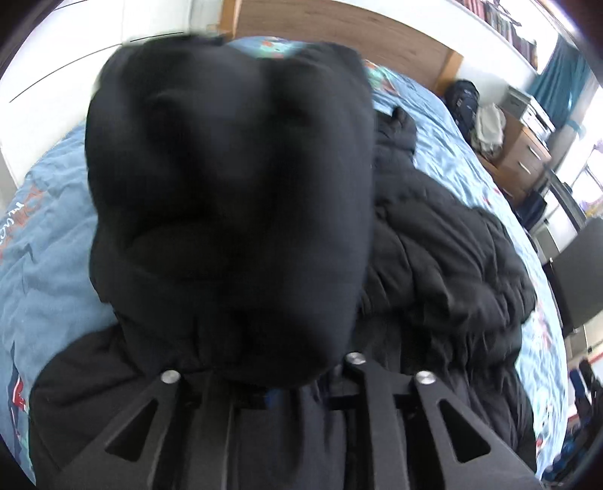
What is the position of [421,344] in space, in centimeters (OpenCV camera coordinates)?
(11.4, 8.4, 18.2)

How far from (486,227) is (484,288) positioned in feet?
0.295

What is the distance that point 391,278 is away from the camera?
18.3 centimetres

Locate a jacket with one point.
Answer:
(226, 189)

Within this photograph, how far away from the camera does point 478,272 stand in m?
0.178

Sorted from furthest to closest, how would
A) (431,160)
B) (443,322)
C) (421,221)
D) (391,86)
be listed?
1. (391,86)
2. (431,160)
3. (421,221)
4. (443,322)

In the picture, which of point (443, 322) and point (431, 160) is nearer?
point (443, 322)

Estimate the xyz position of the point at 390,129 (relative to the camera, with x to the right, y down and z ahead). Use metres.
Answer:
(0.174, -0.235, 0.367)

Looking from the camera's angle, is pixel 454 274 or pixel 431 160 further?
pixel 431 160

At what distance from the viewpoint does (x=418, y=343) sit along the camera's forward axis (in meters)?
0.183

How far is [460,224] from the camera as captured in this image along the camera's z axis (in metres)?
0.203

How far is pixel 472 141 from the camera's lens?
1126 millimetres

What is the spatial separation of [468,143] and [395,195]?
1.522 m

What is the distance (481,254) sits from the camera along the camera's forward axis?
18.8 centimetres

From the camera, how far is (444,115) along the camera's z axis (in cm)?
87.9

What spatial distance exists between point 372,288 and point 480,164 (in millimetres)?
996

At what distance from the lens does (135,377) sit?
12.3 cm

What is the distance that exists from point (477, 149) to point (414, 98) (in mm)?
718
